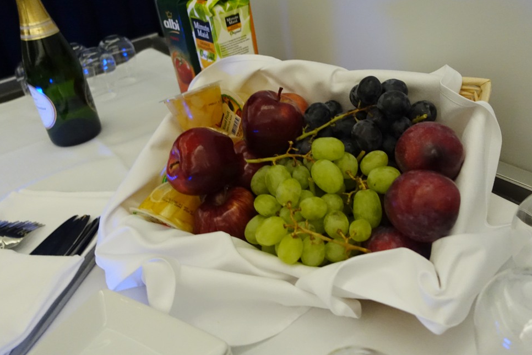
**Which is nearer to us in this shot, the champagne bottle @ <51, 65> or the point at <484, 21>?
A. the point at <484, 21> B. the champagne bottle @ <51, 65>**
A

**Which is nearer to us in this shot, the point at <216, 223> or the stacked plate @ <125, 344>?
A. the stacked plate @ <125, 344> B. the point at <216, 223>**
A

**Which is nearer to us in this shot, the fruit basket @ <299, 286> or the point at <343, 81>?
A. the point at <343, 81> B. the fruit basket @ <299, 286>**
B

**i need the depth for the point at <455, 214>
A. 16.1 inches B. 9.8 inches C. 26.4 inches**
A

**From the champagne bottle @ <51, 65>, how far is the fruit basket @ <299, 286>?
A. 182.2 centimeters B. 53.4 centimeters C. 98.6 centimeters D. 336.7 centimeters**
B

